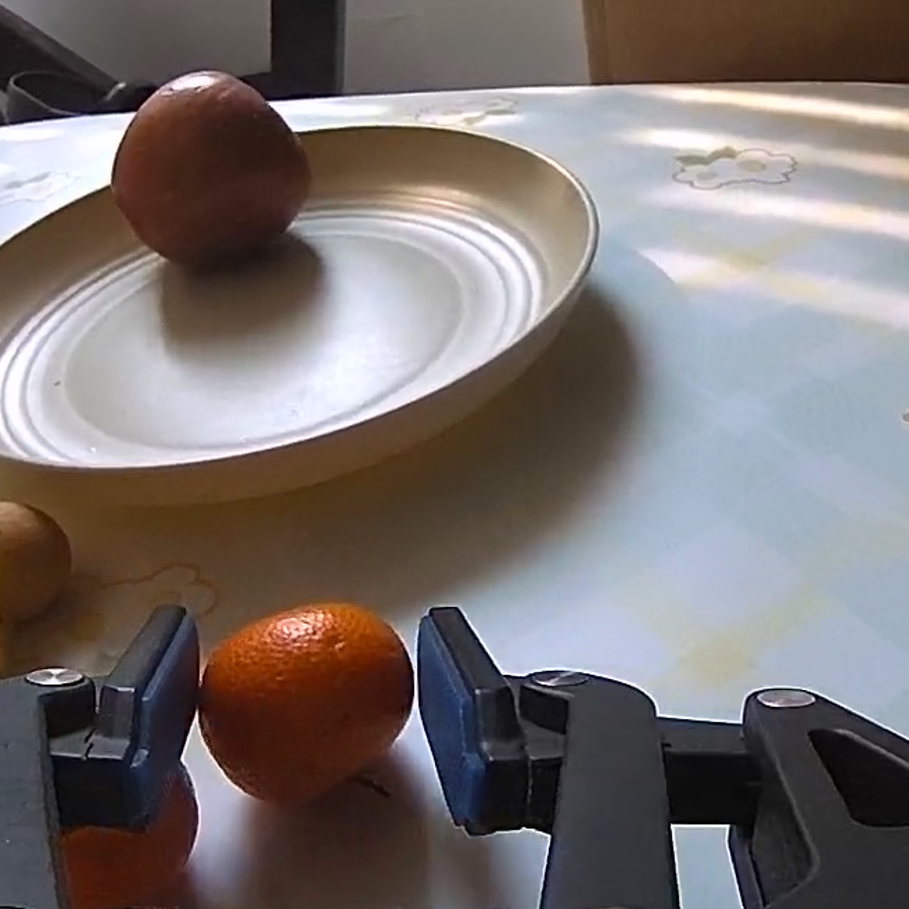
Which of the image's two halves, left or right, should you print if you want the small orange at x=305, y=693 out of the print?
right

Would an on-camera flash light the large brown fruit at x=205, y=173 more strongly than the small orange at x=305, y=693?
no

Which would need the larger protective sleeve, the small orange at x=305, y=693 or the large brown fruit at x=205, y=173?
the large brown fruit

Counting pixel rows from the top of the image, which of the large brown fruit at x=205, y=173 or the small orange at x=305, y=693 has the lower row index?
the large brown fruit

